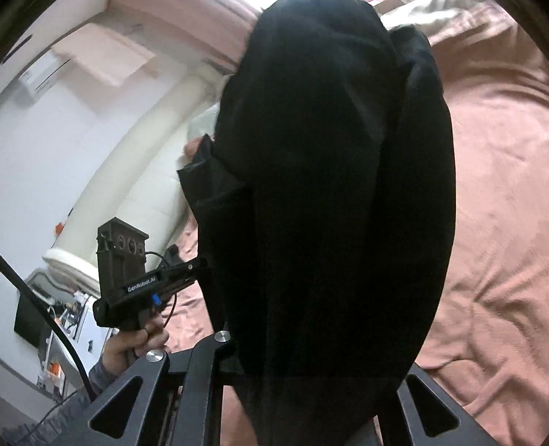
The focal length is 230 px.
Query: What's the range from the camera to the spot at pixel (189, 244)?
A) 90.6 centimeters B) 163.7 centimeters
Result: A
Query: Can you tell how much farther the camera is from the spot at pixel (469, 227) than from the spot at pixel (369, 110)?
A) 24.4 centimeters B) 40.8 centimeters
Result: A
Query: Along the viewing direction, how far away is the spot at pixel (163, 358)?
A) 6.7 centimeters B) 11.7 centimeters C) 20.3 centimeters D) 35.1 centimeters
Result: A
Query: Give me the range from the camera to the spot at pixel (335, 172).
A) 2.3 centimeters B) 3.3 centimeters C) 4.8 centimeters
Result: C
